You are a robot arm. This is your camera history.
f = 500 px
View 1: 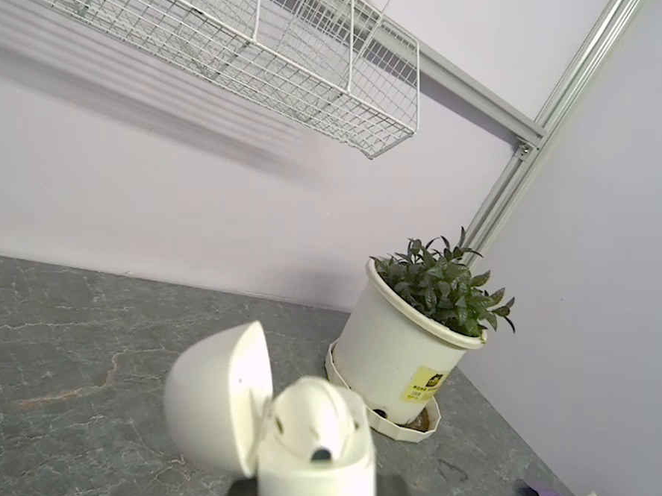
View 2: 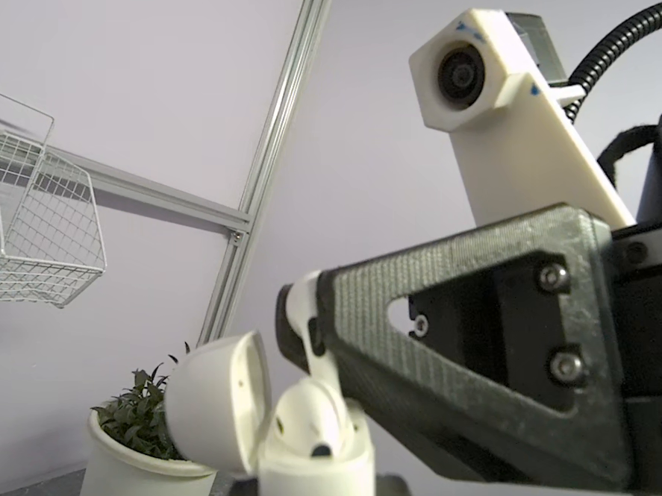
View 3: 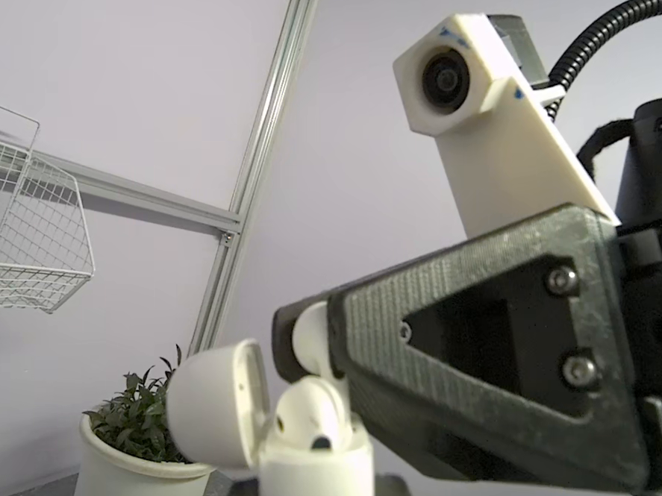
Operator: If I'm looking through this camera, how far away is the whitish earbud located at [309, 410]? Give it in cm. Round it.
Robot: Somewhere near 9 cm.
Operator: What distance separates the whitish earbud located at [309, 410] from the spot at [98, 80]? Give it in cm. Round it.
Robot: Roughly 63 cm.
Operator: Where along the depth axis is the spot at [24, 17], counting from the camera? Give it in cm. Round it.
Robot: I'd say 50 cm.
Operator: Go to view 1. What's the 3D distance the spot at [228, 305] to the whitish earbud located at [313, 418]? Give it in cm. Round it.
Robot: Close to 59 cm.
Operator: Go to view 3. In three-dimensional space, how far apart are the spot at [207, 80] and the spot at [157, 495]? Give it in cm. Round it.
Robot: ~56 cm
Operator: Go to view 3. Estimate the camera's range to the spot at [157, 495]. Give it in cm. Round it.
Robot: 51 cm or so.
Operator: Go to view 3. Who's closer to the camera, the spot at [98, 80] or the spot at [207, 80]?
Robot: That would be the spot at [98, 80].
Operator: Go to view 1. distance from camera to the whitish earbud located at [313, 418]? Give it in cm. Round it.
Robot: 9 cm.
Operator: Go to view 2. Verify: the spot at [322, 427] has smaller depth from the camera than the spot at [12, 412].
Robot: yep
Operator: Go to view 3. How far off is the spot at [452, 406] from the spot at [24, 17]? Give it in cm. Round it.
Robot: It's about 58 cm.
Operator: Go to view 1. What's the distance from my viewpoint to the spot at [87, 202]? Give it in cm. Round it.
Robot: About 58 cm.
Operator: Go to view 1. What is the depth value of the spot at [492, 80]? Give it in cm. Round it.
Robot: About 79 cm from the camera.
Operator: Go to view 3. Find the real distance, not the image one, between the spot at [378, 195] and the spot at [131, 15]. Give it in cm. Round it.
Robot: I get 46 cm.
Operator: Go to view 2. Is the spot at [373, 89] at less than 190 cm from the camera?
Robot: yep
